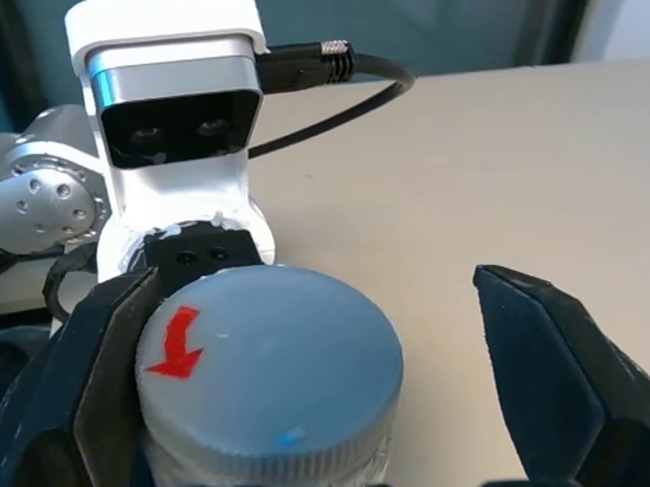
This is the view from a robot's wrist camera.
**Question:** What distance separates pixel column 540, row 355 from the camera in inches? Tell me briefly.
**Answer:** From where the picture was taken, pixel column 540, row 355 is about 4 inches away.

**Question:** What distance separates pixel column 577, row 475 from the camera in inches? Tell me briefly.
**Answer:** From where the picture was taken, pixel column 577, row 475 is about 3 inches away.

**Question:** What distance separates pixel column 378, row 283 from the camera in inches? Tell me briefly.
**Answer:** From where the picture was taken, pixel column 378, row 283 is about 17 inches away.

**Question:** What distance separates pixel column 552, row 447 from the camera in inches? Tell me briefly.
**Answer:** From where the picture was taken, pixel column 552, row 447 is about 4 inches away.

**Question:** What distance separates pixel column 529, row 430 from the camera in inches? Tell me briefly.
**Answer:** From where the picture was taken, pixel column 529, row 430 is about 4 inches away.

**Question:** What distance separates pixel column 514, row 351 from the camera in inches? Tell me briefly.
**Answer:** From where the picture was taken, pixel column 514, row 351 is about 4 inches away.

